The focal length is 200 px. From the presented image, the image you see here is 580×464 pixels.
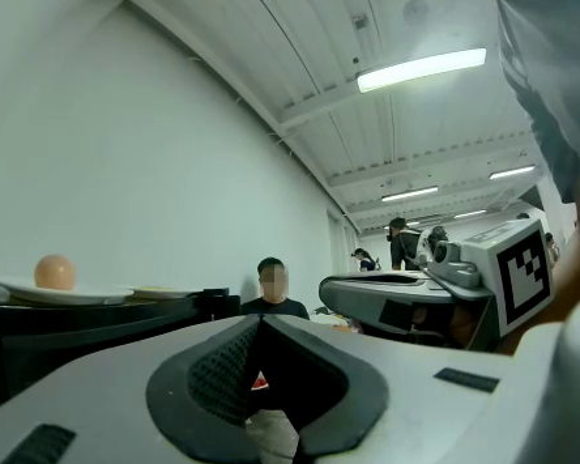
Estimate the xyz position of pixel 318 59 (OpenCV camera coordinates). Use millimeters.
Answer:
(286, -1429, 1319)

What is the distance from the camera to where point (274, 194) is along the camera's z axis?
1.88 metres

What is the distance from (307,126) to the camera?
212.8 centimetres

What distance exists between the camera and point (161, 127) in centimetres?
84.9

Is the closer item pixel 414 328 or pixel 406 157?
pixel 414 328

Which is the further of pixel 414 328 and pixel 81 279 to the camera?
pixel 81 279

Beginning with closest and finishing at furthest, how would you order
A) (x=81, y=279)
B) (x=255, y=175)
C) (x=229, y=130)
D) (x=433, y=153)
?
(x=81, y=279)
(x=229, y=130)
(x=255, y=175)
(x=433, y=153)

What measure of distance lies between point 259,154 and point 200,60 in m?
0.94

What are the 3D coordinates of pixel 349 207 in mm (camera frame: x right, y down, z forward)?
(1329, -541, 4355)

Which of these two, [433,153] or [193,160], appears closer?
[193,160]

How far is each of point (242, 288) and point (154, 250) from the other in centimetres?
68.7

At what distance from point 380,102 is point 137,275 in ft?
8.40

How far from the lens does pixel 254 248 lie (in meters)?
1.50

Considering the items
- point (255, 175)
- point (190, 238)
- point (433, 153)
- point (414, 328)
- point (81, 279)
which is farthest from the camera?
point (433, 153)

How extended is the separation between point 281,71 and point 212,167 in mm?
1095

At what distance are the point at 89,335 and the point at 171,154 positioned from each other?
3.517ft

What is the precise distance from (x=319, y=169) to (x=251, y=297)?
7.275 feet

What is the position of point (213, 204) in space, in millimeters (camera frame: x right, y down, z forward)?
(-481, -172, 1174)

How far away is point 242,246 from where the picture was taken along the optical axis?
4.522 feet

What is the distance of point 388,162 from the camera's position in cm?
297.7

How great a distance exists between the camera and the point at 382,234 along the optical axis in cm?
448.1

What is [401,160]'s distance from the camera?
2.90 m

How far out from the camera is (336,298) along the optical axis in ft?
0.49
